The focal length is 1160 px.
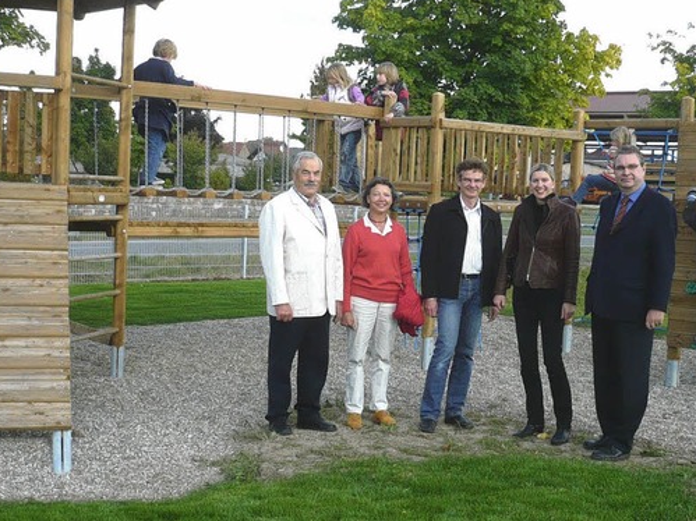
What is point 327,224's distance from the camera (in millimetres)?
8494

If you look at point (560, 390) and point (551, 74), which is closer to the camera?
point (560, 390)

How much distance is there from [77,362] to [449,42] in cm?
2486

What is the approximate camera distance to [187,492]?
6.92m

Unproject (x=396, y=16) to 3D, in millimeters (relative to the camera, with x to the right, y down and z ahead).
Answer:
(1437, -7206, 34127)

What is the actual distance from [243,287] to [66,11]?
455 inches

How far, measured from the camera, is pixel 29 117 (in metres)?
9.90

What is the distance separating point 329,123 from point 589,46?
23189mm

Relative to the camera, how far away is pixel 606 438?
8.03 meters

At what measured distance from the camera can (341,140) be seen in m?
13.2

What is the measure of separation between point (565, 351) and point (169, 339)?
4776 millimetres

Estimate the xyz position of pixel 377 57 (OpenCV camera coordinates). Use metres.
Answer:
(0.87, -6.00, 34.30)

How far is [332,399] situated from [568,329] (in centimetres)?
497

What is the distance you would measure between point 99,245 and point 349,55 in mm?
14984

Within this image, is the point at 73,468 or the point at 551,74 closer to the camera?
the point at 73,468

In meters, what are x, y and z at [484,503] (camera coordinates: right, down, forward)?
(0.76, 1.36, 6.47)

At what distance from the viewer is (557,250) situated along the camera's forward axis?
8.18 m

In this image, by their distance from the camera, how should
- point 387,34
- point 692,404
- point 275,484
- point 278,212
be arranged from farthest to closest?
point 387,34 > point 692,404 > point 278,212 > point 275,484

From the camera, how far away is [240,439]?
8.44 m

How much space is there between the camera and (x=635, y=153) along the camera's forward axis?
304 inches

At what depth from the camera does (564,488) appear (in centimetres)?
685

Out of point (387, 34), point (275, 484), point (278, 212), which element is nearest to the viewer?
point (275, 484)

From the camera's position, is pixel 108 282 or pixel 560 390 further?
pixel 108 282
